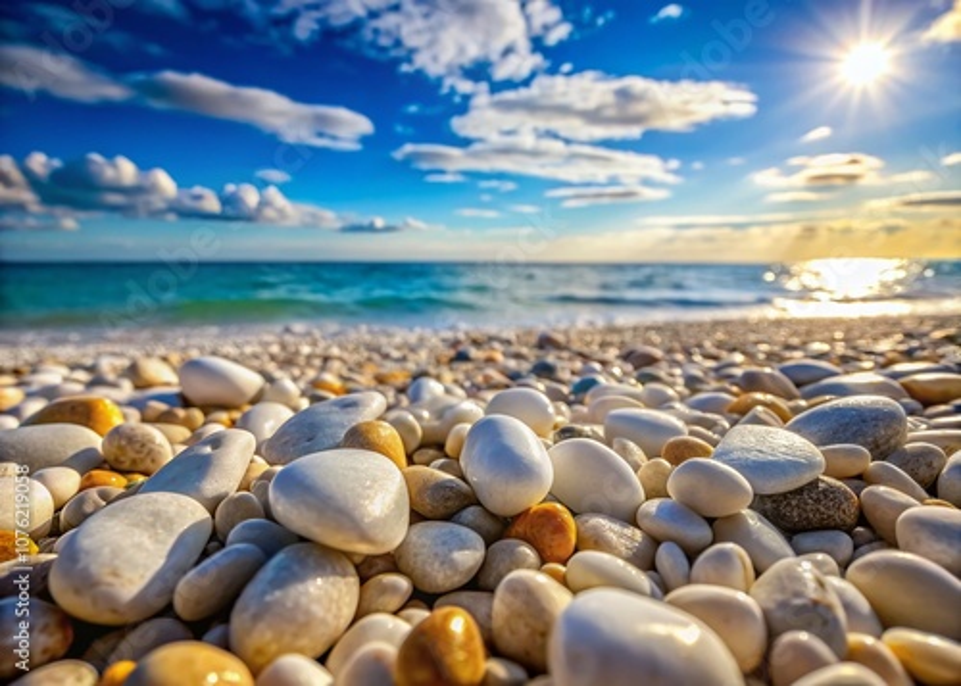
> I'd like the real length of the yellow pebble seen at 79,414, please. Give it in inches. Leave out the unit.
2.0
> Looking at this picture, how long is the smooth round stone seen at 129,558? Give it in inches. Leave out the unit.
2.0
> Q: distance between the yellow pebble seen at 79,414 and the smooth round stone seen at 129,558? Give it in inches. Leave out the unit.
8.0
